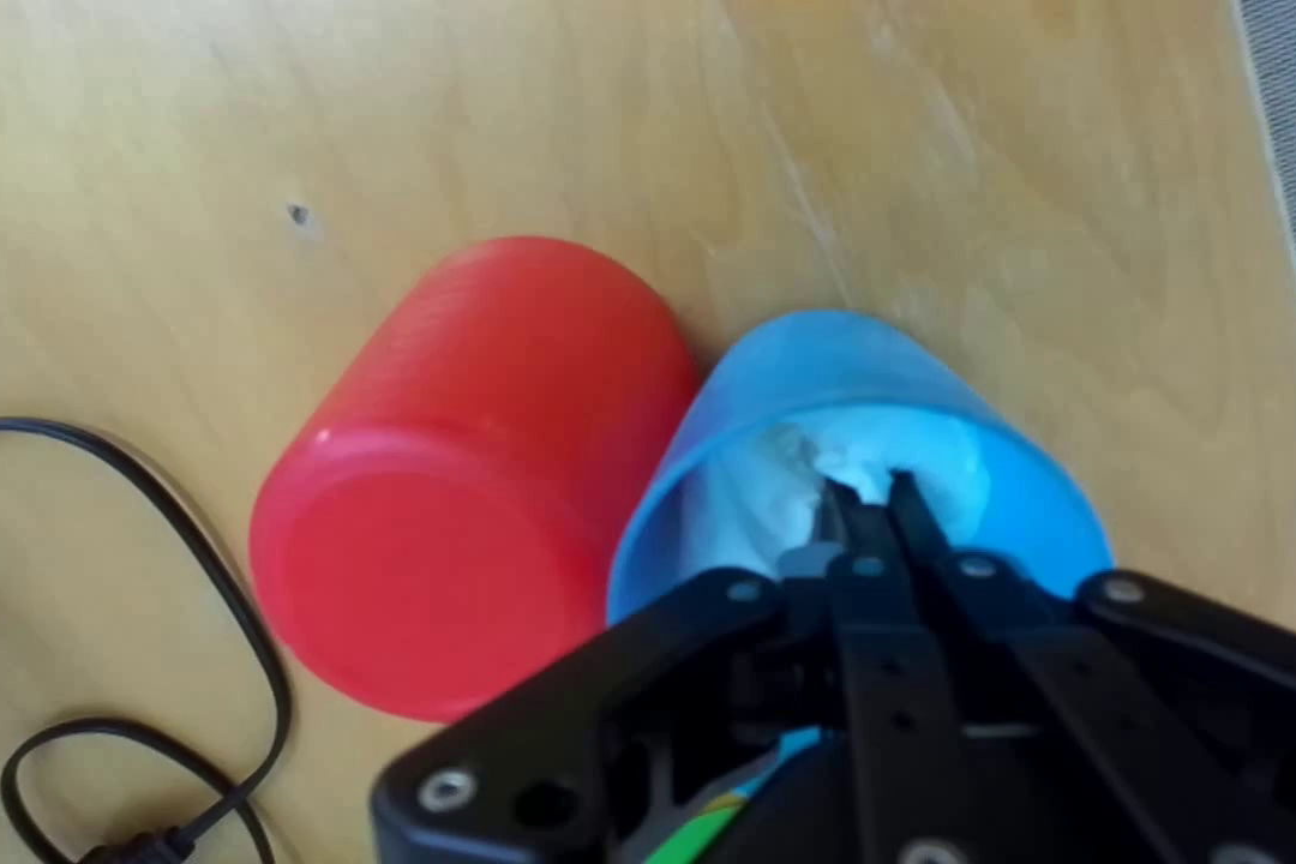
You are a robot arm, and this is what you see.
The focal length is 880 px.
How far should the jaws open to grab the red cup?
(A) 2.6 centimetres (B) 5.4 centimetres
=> (B) 5.4 centimetres
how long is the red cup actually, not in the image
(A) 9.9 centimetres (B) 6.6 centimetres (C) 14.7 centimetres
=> (A) 9.9 centimetres
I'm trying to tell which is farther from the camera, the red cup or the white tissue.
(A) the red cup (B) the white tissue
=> (B) the white tissue
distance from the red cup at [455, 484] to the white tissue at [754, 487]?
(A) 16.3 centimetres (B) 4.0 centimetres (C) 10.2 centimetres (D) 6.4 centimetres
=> (D) 6.4 centimetres
